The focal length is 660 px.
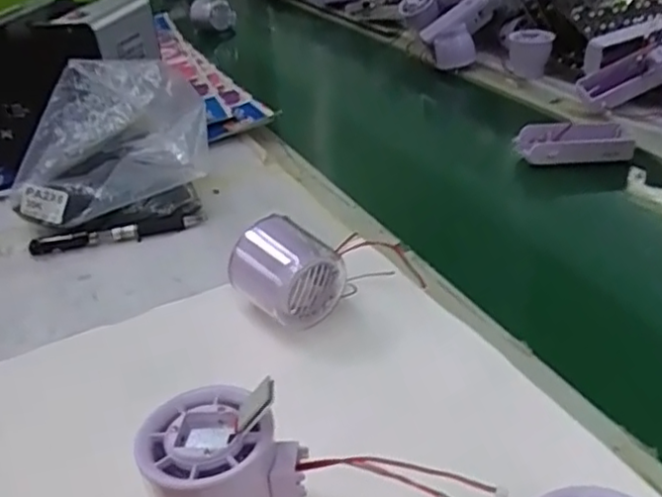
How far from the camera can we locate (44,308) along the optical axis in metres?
0.465

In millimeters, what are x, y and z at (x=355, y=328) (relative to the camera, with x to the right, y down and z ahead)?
(16, 51, 420)

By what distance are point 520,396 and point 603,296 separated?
0.251 m

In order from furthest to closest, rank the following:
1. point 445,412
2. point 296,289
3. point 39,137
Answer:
point 39,137, point 296,289, point 445,412

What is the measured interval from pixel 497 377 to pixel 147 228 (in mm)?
323

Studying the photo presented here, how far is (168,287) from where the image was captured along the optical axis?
1.571ft

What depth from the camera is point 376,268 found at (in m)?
0.463

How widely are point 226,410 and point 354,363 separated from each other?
11.8 cm

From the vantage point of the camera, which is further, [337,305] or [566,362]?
[566,362]

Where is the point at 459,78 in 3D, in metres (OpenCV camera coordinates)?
(0.177, -0.233, 0.900)

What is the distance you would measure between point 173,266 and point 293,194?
0.543 ft

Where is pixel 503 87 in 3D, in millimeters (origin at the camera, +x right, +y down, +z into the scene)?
(227, -212, 861)

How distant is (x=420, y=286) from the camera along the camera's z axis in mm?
444

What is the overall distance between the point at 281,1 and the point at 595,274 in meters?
0.913

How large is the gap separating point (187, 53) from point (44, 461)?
726 millimetres

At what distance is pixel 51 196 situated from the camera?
53.9 cm

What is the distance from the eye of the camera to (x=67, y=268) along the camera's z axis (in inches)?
20.08

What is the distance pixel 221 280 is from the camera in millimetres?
481

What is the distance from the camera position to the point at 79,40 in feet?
2.003

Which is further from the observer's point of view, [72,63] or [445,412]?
[72,63]

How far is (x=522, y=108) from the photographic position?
35.37 inches

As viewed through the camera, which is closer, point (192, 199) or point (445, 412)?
point (445, 412)

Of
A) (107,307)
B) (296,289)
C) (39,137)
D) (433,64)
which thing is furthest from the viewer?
(433,64)
